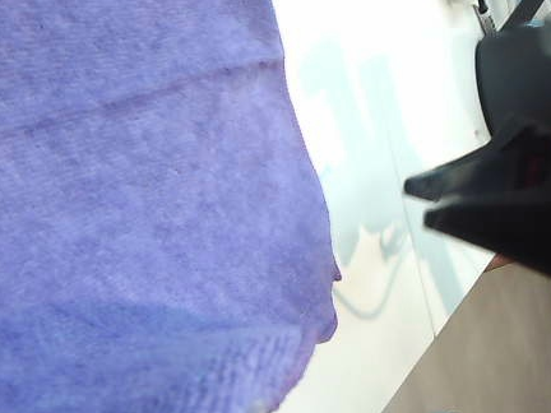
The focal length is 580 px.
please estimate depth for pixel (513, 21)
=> The distance from the camera to pixel (513, 21) is 72.5 cm.
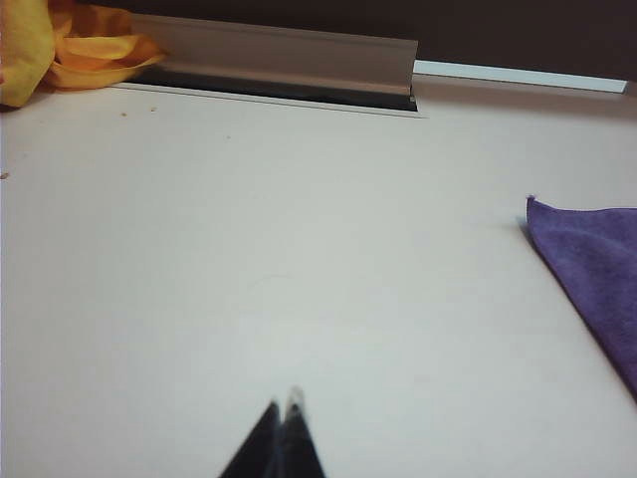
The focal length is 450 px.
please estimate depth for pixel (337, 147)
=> The distance from the camera to pixel (337, 147) is 44.5 cm.
